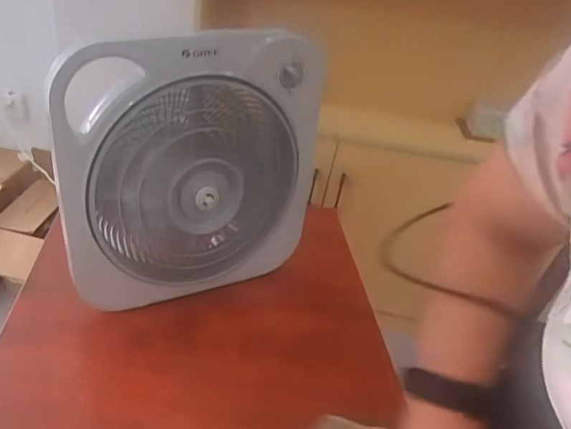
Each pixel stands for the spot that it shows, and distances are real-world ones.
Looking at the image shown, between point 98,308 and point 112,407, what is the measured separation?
0.438ft

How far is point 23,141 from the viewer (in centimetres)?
152.1

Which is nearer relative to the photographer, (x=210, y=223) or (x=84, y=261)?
(x=84, y=261)

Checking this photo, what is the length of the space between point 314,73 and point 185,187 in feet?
0.67

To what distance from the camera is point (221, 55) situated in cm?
49.2

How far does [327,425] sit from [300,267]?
272 mm

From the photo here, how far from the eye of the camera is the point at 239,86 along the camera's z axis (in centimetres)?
52.0

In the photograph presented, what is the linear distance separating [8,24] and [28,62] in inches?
7.74

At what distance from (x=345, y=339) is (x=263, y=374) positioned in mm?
130

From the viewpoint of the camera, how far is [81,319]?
0.56m

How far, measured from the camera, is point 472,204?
15.81 inches

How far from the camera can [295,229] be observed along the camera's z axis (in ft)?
2.24

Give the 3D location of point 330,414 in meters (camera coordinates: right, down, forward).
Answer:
(0.046, 0.224, 0.534)

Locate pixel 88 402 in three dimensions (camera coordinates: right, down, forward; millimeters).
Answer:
(-218, 209, 477)

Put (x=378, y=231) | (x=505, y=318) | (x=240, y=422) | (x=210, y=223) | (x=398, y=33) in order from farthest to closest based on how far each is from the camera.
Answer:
1. (x=378, y=231)
2. (x=398, y=33)
3. (x=210, y=223)
4. (x=240, y=422)
5. (x=505, y=318)

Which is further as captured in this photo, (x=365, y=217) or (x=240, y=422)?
(x=365, y=217)

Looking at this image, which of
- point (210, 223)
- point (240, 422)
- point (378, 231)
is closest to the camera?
point (240, 422)

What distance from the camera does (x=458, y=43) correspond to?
145.3 cm

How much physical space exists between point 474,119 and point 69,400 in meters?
1.20

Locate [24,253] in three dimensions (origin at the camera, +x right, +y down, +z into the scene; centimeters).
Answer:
(-72.7, 11.0, 117.0)

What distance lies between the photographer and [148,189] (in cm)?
50.9

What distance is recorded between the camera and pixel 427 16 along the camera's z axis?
4.455ft

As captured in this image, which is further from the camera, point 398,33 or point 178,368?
point 398,33
